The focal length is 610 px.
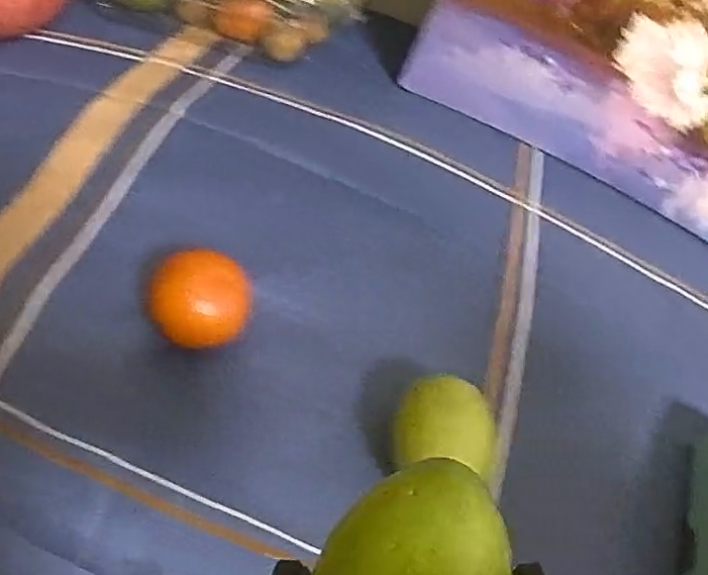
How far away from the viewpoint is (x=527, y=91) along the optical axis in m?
0.37

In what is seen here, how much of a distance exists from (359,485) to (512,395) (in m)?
0.09

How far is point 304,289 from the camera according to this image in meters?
0.26

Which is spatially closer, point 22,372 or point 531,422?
point 22,372

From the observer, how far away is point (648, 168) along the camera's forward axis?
1.228 feet

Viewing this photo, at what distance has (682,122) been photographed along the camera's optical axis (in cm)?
34.9

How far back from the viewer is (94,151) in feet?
0.92

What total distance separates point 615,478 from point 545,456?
1.53 inches

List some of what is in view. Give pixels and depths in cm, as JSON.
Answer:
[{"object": "green fruit", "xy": [442, 423], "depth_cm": 20.6}]

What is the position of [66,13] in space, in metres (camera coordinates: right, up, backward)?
(-0.194, 0.196, -0.355)

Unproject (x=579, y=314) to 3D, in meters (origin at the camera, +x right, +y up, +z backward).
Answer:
(0.116, -0.011, -0.300)

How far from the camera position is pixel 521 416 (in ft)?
0.83

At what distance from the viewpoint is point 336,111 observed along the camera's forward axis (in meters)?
0.35

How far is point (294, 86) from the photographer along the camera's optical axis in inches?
13.84

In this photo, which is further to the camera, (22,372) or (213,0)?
(213,0)

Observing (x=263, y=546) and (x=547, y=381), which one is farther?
(x=547, y=381)

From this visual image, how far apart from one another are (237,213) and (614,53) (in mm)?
248

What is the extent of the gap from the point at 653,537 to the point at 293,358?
0.589 feet
